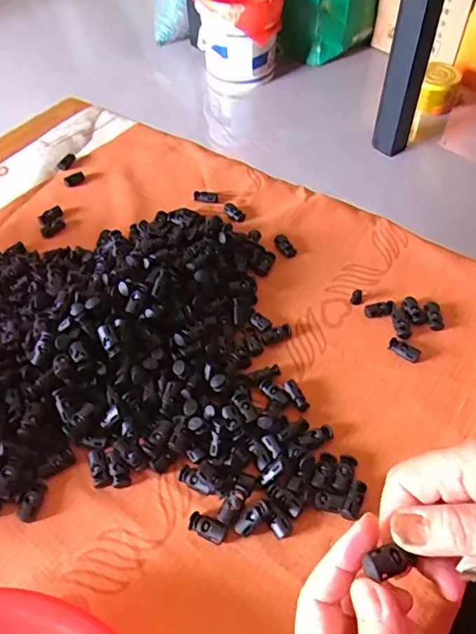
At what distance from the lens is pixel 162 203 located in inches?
22.78

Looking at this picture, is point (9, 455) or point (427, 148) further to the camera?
point (427, 148)

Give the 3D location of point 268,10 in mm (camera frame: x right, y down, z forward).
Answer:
(86, -870, 1452)

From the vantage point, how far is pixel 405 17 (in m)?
1.20

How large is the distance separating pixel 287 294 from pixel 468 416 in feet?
0.62

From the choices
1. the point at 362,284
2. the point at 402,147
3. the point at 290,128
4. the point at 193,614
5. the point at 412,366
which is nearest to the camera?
the point at 193,614

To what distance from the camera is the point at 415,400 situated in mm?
418

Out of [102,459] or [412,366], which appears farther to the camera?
[412,366]

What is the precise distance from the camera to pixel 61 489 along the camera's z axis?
1.247 feet

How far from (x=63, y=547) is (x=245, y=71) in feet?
5.09

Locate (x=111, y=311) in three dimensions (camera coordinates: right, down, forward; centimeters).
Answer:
(-10.8, -0.5, 43.9)

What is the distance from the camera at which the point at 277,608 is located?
32.3 cm

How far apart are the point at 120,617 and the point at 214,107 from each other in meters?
1.68

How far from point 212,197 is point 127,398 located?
27.1 cm

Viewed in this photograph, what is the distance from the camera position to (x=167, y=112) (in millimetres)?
1782

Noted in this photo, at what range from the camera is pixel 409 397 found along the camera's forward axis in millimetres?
420

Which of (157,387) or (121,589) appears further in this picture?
(157,387)

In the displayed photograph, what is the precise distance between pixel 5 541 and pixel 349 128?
1.45m

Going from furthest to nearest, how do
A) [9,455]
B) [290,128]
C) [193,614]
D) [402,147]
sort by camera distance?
[290,128] > [402,147] > [9,455] > [193,614]

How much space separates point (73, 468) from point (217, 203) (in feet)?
1.05

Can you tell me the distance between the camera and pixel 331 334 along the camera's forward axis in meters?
0.46

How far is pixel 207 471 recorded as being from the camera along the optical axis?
0.36 metres

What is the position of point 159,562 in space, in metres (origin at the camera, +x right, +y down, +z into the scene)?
(-0.053, 0.166, 0.347)
